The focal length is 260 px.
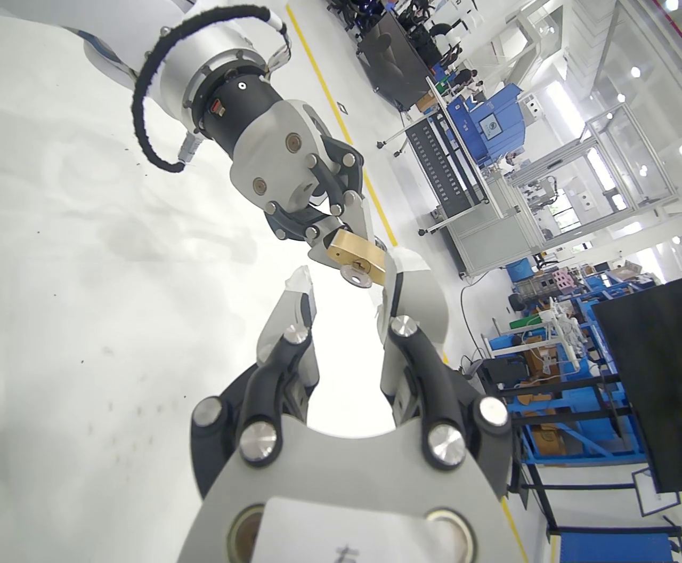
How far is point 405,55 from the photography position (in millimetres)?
3225

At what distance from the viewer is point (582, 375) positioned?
6.541 feet

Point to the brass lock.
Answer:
[356, 255]

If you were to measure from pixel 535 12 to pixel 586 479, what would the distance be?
6594mm

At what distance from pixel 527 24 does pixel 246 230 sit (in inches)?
251.68

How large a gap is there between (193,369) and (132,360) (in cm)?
6.0

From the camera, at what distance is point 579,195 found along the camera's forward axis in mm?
2839

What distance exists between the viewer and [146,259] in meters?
0.287

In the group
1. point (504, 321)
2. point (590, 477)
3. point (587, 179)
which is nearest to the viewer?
point (590, 477)

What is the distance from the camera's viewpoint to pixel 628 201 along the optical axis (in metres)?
2.168

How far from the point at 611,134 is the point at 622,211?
28.25 inches

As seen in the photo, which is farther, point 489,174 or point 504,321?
point 504,321

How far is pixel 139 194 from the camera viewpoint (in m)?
0.307

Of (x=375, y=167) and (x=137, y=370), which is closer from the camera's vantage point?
(x=137, y=370)

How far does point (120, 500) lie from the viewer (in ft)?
0.655

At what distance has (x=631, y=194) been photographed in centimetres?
213.8

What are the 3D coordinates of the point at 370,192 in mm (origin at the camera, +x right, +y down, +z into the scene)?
(202, -673, 2194)

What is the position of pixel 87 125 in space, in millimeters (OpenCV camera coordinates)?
(-329, -183, 287)
